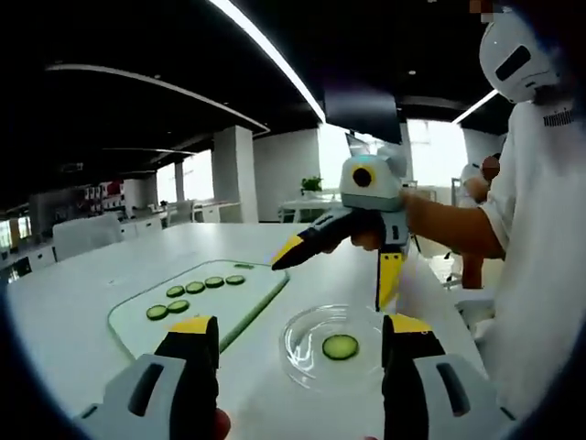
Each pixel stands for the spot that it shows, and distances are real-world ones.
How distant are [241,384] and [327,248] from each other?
17.9cm

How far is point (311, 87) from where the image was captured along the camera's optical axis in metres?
2.744

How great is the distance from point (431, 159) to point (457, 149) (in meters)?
0.859

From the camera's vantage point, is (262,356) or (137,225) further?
(137,225)

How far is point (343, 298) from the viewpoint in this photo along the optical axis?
0.239m

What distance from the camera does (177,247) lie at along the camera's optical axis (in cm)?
53.5

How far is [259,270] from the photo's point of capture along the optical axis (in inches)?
13.45

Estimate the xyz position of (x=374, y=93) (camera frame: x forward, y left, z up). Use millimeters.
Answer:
(858, -427, 738)

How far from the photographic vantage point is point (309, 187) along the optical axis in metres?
2.747

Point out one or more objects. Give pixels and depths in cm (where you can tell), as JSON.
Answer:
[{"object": "board", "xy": [138, 326]}, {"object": "dish", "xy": [303, 353], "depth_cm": 14.9}, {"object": "table", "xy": [82, 292]}]

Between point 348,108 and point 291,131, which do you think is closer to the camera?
point 348,108

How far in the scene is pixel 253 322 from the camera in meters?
0.199

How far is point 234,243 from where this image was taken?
1.845ft

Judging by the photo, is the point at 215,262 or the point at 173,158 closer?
the point at 215,262

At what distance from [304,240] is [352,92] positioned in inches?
35.83

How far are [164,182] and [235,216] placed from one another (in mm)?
3607

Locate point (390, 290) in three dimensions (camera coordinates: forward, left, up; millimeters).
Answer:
(134, -72, -53)

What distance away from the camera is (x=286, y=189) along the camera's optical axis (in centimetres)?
509.1
